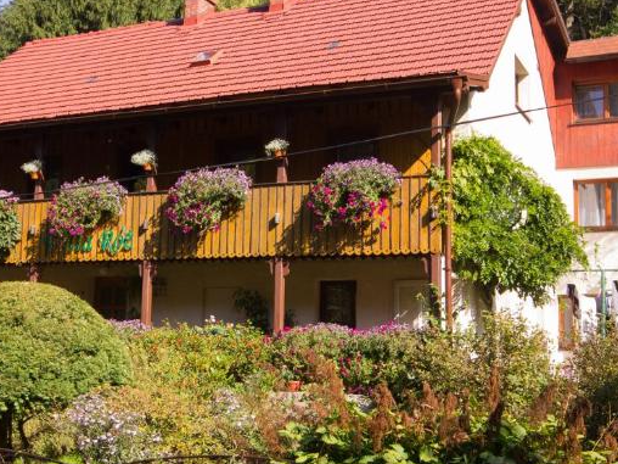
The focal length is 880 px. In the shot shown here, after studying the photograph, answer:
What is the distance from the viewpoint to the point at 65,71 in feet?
79.4

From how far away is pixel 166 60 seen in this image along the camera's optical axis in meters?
22.3

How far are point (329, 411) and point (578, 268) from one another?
18352 millimetres

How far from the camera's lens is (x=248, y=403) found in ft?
33.6

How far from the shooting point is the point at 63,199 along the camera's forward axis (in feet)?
61.8

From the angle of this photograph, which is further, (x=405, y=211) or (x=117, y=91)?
(x=117, y=91)

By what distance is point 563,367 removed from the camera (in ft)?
42.6

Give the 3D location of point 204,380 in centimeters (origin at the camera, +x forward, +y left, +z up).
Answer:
(1522, 182, -258)

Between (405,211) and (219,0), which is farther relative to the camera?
(219,0)

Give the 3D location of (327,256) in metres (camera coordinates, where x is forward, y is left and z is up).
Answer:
(16.49, -0.34, -0.45)

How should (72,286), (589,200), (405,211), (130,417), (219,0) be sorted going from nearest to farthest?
(130,417) → (405,211) → (72,286) → (589,200) → (219,0)

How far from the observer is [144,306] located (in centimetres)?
1803

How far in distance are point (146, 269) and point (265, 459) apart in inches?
476

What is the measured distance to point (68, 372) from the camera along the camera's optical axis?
359 inches

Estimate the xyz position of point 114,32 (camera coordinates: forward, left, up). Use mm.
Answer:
(25810, 5776, 5935)

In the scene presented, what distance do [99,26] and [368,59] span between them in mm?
21026

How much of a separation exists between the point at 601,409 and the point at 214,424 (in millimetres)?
4958

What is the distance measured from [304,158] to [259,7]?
6796 millimetres

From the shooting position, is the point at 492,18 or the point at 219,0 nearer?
the point at 492,18

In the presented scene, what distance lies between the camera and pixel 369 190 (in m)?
15.8

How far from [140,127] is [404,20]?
6.43 m

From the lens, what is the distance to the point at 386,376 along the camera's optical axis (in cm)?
1456

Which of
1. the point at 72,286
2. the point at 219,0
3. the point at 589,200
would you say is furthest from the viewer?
the point at 219,0
